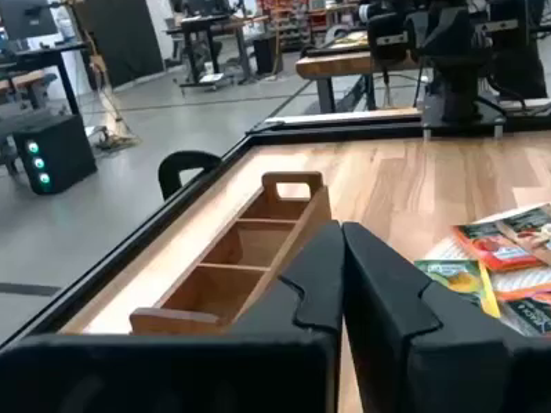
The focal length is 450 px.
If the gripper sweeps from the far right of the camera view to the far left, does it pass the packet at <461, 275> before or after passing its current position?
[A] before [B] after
A
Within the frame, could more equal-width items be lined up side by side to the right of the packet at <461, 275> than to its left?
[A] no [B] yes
A
